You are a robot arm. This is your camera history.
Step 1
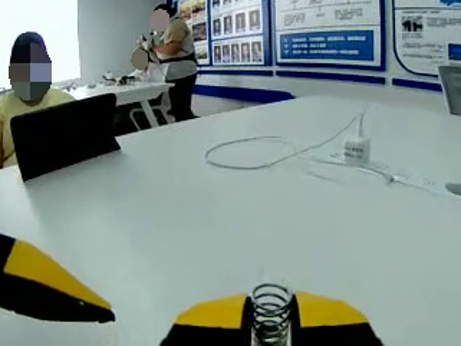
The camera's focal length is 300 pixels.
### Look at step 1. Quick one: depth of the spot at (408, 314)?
approx. 6.7 in

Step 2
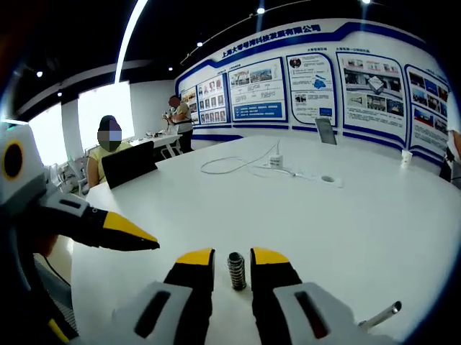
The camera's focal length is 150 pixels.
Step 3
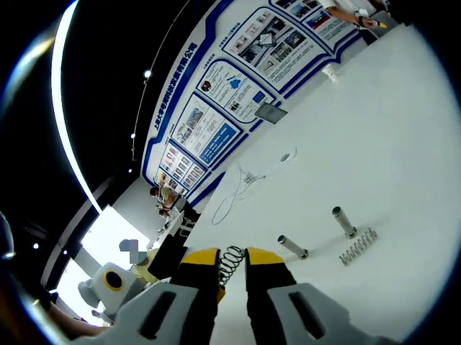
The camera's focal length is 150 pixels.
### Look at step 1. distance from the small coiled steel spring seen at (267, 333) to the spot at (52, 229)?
approx. 12.6 in

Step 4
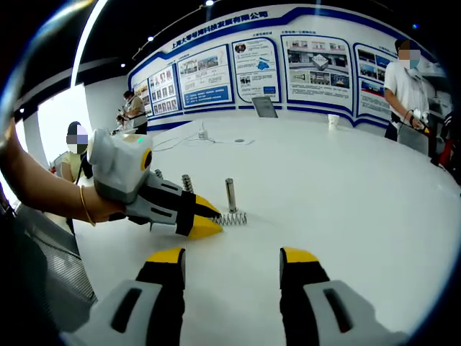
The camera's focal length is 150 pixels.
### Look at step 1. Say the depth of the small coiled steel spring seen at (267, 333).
approx. 4.1 in

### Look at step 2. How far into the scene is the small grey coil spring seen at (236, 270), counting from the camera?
approx. 4.6 in

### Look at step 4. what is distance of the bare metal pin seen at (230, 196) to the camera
approx. 8.8 in

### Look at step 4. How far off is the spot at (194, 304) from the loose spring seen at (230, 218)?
approx. 5.3 in

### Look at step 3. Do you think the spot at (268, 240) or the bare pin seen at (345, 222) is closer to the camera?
the bare pin seen at (345, 222)

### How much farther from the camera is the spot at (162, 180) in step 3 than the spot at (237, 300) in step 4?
156.7 in

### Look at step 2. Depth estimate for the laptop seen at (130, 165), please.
approx. 18.8 in

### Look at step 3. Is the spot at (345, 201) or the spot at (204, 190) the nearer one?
the spot at (345, 201)

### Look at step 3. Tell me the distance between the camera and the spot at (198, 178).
approx. 138.3 in

